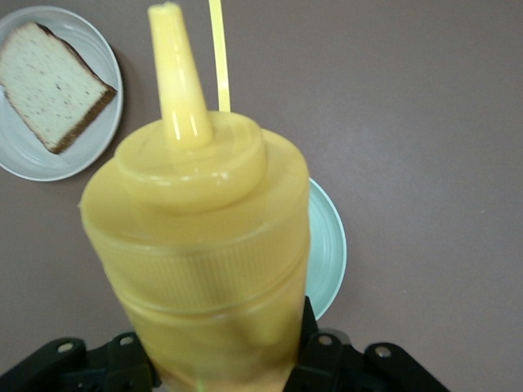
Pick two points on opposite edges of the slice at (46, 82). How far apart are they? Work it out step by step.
True size ~ 10.5 cm
Opposite edges: (17, 112), (76, 52)
Apparent size = sqrt((76 - 17)**2 + (112 - 52)**2) = 84 px
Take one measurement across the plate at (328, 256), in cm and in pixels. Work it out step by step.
True size ~ 11.8 cm
Opposite edges: (324, 312), (329, 198)
Apparent size = sqrt((329 - 324)**2 + (312 - 198)**2) = 114 px
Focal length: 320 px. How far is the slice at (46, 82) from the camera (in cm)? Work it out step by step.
Distance from the camera = focal length * true size / apparent size = 320 * 10.5 / 84 = 40.0 cm
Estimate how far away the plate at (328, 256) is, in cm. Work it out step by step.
Distance from the camera = focal length * true size / apparent size = 320 * 11.8 / 114 = 33.1 cm
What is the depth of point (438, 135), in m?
0.330
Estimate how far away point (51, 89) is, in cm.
37.5
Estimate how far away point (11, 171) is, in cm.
37.5
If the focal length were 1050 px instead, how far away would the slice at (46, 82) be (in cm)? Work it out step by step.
Distance from the camera = focal length * true size / apparent size = 1050 * 10.5 / 84 = 131.2 cm
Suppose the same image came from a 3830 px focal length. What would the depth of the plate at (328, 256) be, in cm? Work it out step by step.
Distance from the camera = focal length * true size / apparent size = 3830 * 11.8 / 114 = 396.4 cm
